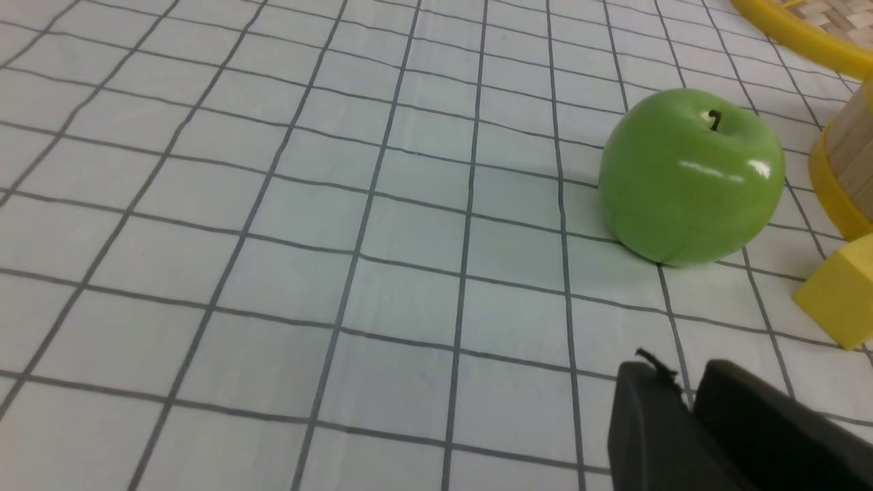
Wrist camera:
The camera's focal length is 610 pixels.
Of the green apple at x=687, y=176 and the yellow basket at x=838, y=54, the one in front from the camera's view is the green apple.
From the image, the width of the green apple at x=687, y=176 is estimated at 7.7 cm.
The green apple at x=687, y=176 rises 7.0 cm from the table.
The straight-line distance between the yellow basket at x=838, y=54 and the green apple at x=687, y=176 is 33.8 cm.
